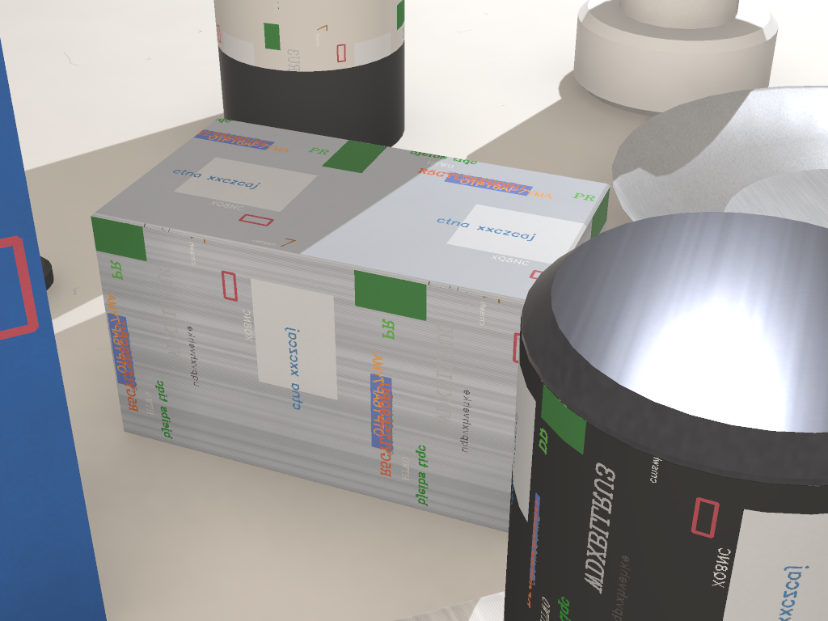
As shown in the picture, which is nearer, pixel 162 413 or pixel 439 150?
pixel 162 413

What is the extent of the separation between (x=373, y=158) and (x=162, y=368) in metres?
0.08

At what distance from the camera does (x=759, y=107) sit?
0.50m

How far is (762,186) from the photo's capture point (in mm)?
471

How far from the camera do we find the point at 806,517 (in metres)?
0.15

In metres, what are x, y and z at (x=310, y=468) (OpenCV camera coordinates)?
(-0.027, 0.042, 0.328)

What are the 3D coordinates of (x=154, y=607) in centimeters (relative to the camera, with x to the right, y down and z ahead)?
(-6.1, 7.0, 29.2)

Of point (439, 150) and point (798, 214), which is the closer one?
point (798, 214)

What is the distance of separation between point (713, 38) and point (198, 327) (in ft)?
0.97

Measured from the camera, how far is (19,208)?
0.23m

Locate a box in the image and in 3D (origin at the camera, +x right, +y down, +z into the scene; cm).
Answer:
(334, 308), at (-1.9, 0.0, 29.7)

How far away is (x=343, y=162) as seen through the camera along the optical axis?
336 millimetres

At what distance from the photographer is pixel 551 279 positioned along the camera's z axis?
0.600 feet

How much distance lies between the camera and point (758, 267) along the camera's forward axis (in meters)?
0.18

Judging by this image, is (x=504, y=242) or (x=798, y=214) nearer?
(x=504, y=242)

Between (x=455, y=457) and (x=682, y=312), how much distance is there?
140 millimetres

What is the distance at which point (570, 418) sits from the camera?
0.538 ft

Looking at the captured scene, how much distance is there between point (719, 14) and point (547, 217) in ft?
0.86
